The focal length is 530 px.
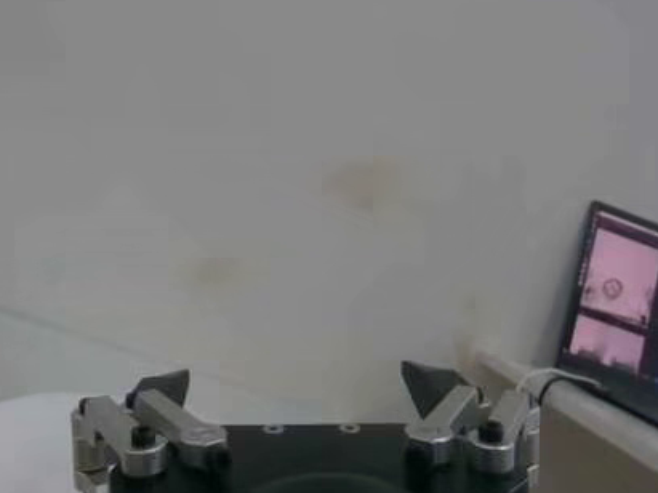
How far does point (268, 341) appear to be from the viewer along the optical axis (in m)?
0.729

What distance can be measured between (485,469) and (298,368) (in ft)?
1.973

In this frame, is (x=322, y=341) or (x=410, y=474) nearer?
(x=410, y=474)

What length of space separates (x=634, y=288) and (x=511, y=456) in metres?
0.761

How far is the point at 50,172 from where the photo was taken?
26.13 inches

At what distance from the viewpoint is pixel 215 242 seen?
2.322 ft

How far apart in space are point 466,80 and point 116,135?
487 mm

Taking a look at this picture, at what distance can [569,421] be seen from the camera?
0.561 meters

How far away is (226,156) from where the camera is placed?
0.703m

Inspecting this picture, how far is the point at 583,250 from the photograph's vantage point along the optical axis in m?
0.804

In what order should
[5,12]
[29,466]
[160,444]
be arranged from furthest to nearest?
1. [5,12]
2. [29,466]
3. [160,444]

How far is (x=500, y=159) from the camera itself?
2.554ft

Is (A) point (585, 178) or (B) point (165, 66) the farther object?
(A) point (585, 178)

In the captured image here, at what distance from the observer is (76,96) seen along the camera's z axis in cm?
66.7

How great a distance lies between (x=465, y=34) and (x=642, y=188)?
350 mm

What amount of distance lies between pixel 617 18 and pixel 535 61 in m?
0.138

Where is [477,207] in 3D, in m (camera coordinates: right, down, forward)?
(0.209, -0.055, 0.776)

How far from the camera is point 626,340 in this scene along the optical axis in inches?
31.30

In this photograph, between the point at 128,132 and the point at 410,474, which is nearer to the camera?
the point at 410,474

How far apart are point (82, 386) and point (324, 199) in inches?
15.23

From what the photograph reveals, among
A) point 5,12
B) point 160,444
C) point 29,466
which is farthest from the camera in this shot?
point 5,12

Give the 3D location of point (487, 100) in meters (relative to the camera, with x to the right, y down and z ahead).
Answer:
(0.220, -0.205, 0.769)

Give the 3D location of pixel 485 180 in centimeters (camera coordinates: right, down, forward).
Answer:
(22.0, -9.4, 77.6)
